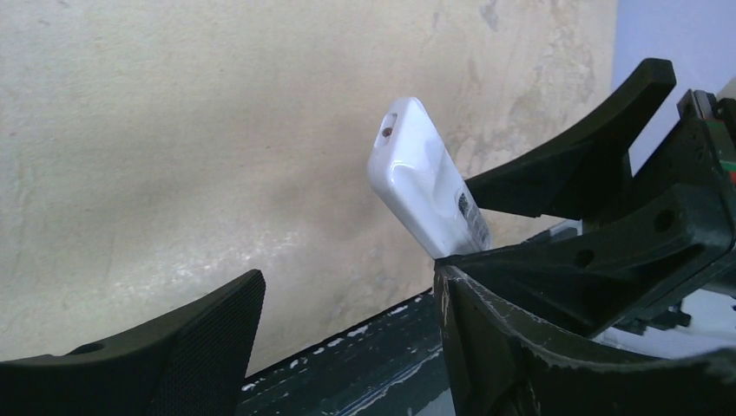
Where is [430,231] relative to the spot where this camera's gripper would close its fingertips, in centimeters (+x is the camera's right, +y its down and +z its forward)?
(3.6, -1.4, 3.3)

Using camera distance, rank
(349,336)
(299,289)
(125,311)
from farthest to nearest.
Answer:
(349,336) → (299,289) → (125,311)

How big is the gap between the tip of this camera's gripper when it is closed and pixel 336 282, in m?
0.130

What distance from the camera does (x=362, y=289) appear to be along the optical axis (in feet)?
0.957

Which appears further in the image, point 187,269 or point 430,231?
point 187,269

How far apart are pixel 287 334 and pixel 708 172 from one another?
0.234 m

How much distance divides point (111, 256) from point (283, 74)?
0.444 feet

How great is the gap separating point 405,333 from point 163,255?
21.1 centimetres

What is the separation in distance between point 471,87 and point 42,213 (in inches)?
12.77

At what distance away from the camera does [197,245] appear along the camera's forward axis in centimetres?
20.5

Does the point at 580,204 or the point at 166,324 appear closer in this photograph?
the point at 166,324

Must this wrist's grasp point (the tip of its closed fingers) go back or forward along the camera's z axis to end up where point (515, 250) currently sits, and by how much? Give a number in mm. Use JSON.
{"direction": "forward", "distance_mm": 26}

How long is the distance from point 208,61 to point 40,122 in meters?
0.079

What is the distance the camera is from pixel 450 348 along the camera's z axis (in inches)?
4.89

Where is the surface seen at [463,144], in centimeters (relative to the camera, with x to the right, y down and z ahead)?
(8.5, -6.4, 35.3)

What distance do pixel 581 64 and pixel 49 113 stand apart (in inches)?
22.49

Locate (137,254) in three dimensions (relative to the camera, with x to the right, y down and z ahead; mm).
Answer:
(-119, 22, 186)

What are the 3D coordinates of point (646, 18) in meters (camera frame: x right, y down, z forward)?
(0.423, -0.300, 0.573)

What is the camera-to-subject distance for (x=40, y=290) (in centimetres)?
16.3

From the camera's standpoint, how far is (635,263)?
0.130m

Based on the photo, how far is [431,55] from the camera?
1.012ft

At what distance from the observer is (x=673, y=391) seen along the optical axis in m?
0.042

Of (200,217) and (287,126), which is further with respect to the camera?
(287,126)

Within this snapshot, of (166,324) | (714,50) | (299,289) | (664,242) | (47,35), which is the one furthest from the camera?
(714,50)

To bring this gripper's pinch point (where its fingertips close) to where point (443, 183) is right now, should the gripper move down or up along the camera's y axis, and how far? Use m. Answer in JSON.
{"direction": "up", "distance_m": 0.038}

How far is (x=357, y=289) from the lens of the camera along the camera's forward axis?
28.8 centimetres

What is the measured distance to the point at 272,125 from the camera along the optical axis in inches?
8.84
